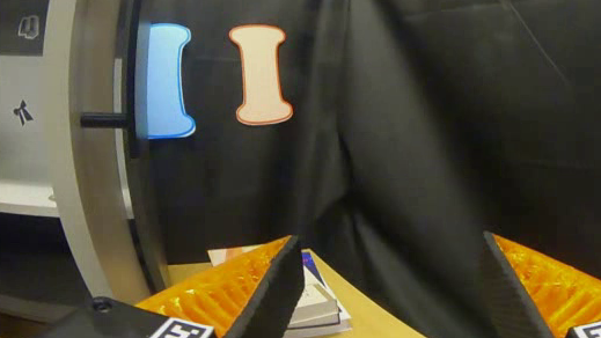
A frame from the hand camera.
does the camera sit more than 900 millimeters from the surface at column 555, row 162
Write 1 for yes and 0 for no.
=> 0
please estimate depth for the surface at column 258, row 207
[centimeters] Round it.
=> It's roughly 103 centimeters from the lens.
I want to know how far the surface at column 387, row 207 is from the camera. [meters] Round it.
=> Depth: 1.01 meters.
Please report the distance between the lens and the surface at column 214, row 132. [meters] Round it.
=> Maybe 0.93 meters.
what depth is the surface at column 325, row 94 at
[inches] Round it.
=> The surface at column 325, row 94 sits about 43 inches away.
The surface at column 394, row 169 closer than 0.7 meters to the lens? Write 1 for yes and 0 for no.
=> 0
